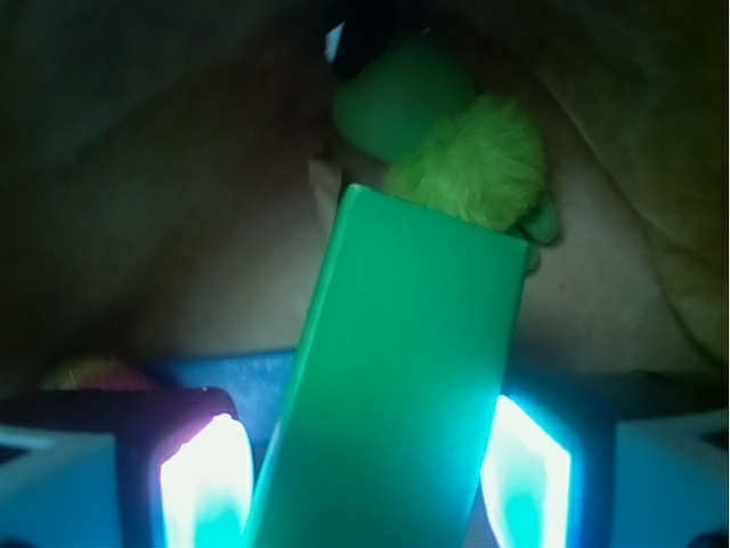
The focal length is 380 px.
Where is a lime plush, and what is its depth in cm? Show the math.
Pixel: (473, 159)
Endpoints: (434, 126), (518, 221)
Size in pixels = sqrt((518 - 434)^2 + (221 - 126)^2) = 127 px
Actual size ≈ 3.6 cm
Distance = focal length * actual size / size in pixels = 380 * 3.6 / 127 = 10.8 cm
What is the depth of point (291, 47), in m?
0.12
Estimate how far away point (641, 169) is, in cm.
8.9
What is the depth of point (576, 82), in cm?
9.1
